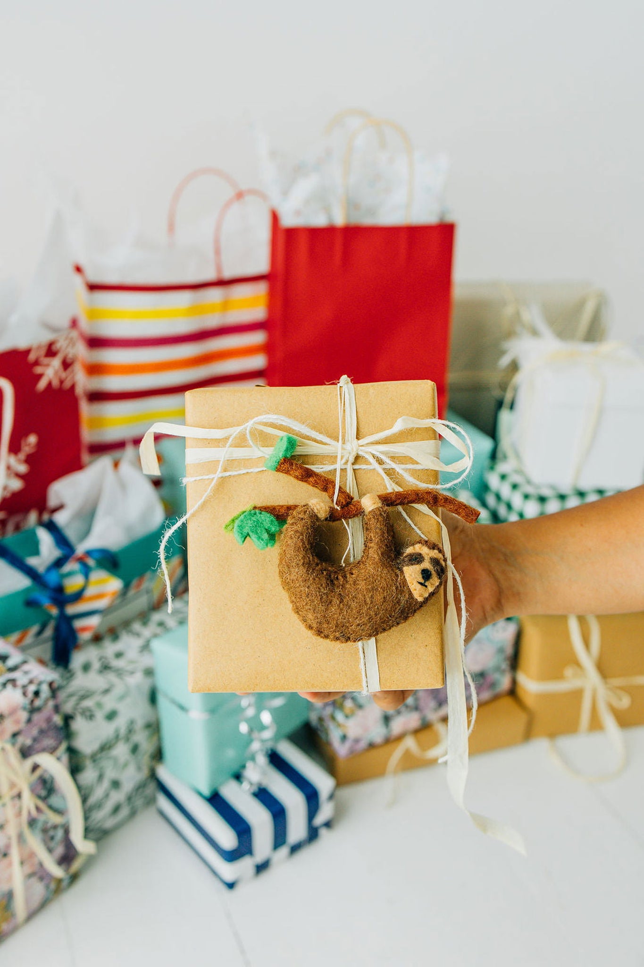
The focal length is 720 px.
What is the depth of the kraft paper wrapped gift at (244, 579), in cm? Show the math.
Edge pixels: (323, 385), (322, 690)
Real size ≈ 23.0 cm
Size in pixels = √((323 - 322)² + (690 - 385)²) = 305 px
Distance = focal length × real size / size in pixels = 720 × 23.0 / 305 = 54.3 cm
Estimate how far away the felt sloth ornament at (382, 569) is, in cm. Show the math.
Edge pixels: (243, 510), (424, 604)
Real size ≈ 14.2 cm
Size in pixels = √((424 - 243)² + (604 - 510)²) = 204 px
Distance = focal length × real size / size in pixels = 720 × 14.2 / 204 = 50.1 cm
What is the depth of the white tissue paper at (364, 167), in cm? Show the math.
Edge pixels: (261, 169), (447, 166)
Real size ≈ 28.0 cm
Size in pixels = √((447 - 261)² + (169 - 166)²) = 186 px
Distance = focal length × real size / size in pixels = 720 × 28.0 / 186 = 108.4 cm
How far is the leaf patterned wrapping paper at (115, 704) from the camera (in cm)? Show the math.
Edge pixels: (135, 620), (95, 840)
Real size ≈ 30.4 cm
Size in pixels = √((135 - 95)² + (840 - 620)²) = 224 px
Distance = focal length × real size / size in pixels = 720 × 30.4 / 224 = 97.7 cm
